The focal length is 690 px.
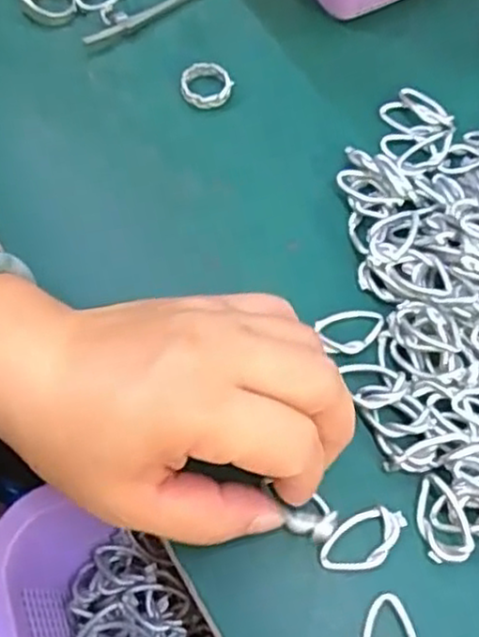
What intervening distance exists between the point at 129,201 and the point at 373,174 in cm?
11.3

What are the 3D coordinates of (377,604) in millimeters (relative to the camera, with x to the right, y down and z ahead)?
(51, 103, 244)

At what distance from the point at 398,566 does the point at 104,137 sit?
234 millimetres

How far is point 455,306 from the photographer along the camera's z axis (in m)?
0.271

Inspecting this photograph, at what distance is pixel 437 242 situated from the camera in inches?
11.14

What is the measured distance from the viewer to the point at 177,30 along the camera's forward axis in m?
0.365

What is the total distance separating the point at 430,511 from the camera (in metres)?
0.257

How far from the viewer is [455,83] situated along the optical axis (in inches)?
13.60

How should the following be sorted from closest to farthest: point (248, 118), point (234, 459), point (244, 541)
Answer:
point (234, 459), point (244, 541), point (248, 118)

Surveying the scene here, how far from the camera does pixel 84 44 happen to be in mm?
356

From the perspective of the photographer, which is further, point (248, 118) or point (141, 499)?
point (248, 118)

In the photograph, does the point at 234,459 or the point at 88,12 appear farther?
the point at 88,12

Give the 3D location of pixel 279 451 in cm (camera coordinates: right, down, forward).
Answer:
(1.3, 4.1, 21.2)

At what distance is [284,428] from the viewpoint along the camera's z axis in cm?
21.4

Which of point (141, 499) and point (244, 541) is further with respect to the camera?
point (244, 541)

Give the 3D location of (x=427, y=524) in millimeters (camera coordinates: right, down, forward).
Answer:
(72, 78, 254)

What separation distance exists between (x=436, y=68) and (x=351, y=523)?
235 mm

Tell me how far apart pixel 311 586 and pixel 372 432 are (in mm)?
62

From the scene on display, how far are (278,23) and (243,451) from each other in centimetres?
25.2

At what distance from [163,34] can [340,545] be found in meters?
0.270

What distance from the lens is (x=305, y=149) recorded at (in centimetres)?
33.0

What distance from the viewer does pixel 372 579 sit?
0.813 feet

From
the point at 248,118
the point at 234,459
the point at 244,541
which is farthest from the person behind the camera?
the point at 248,118
